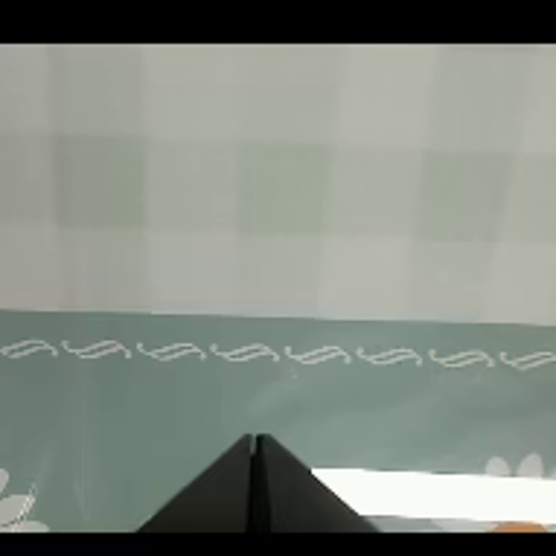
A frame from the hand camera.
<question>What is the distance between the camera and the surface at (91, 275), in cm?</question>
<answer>32.2 centimeters</answer>
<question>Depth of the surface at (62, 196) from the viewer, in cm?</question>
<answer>30.9 centimeters</answer>
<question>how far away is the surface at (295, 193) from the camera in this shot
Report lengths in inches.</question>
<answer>12.6 inches</answer>
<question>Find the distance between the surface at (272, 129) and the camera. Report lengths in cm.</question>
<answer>30.9 centimeters</answer>
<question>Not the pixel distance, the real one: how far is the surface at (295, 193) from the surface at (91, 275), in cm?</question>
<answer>10.6 centimeters</answer>
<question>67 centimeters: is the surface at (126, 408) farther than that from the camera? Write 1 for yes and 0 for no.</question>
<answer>0</answer>
